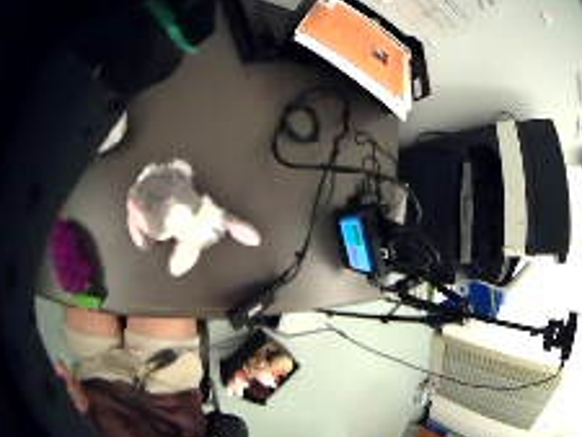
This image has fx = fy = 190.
In camera coordinates, the surface at (319, 355) has a depth of one hundred twenty-three centimetres.
The photo places the surface at (200, 130) at a depth of thirty-two centimetres.
Of the surface at (324, 244) and the surface at (394, 327), the one farther from the camera is the surface at (394, 327).
Seen from the camera, the surface at (272, 249) lies at a depth of thirty-six centimetres.
The distance from the surface at (324, 244) to the surface at (319, 355) is one hundred twenty-seven centimetres.
The depth of the surface at (265, 125) is thirty-six centimetres.
The range from the camera to the surface at (280, 102) is thirty-seven centimetres.
